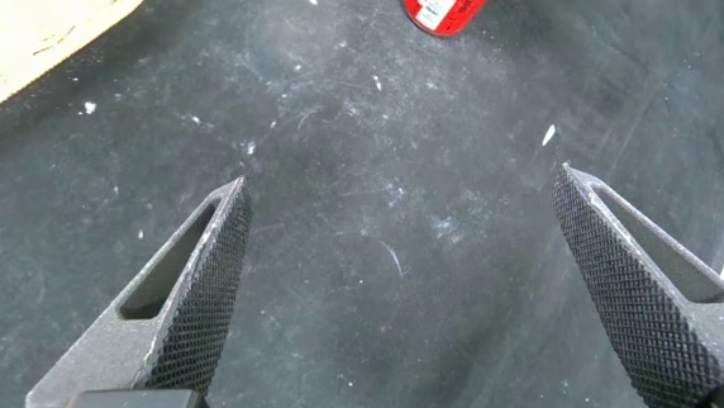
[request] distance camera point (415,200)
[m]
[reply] around 0.278m
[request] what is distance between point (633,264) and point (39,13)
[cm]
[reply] around 27.1cm
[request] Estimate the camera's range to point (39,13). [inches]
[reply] around 8.0in
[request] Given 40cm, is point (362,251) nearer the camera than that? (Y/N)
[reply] Y
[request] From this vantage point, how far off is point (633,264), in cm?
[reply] around 8.4cm
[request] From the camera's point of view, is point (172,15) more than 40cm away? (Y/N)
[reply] N
